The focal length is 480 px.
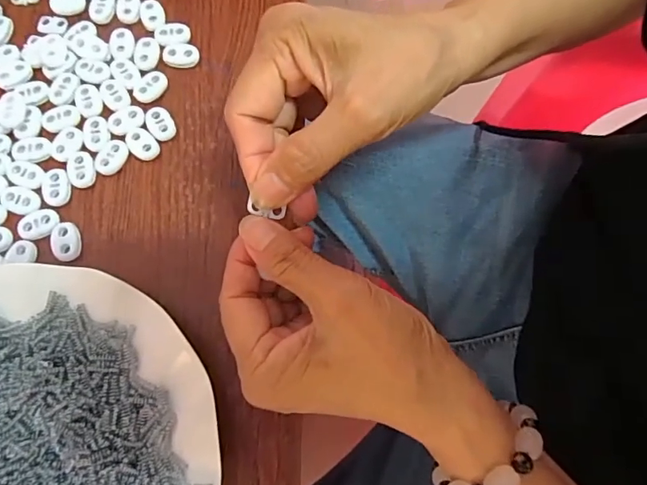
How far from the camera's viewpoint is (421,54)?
203 mm

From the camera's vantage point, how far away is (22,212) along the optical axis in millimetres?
264

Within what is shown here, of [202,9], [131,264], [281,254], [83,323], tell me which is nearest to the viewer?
[281,254]

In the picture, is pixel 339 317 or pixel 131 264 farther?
pixel 131 264

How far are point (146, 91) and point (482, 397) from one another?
0.251 meters

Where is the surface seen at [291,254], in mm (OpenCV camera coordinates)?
(-14, 5, 207)

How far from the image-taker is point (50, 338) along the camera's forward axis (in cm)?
23.4

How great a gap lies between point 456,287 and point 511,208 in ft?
0.247

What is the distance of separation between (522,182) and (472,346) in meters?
0.135

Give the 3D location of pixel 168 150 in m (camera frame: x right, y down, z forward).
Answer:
(-0.094, -0.056, 0.284)

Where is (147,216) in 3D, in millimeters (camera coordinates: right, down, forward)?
(-103, -15, 274)

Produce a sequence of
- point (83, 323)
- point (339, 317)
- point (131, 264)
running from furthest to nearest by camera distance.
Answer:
point (131, 264) > point (83, 323) > point (339, 317)

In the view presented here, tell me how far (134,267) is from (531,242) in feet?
0.937

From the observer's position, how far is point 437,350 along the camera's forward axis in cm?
19.2

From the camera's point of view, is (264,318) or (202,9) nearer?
(264,318)

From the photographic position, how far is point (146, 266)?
0.865 ft

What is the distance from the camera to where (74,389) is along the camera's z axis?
225 mm

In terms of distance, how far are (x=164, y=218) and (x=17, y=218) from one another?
8.3 cm

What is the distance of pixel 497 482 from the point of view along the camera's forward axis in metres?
0.186

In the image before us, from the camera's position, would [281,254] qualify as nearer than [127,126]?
Yes

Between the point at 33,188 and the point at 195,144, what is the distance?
0.318 feet

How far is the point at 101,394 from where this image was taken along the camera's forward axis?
8.96 inches

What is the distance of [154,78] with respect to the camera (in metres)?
0.290
